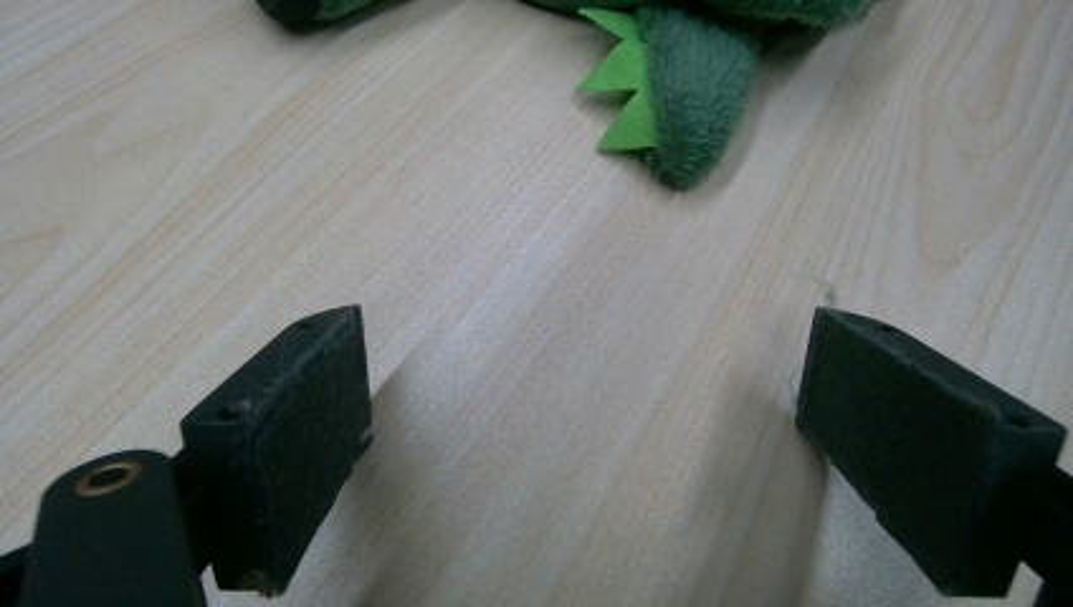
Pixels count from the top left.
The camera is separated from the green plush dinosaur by 12.6 cm.
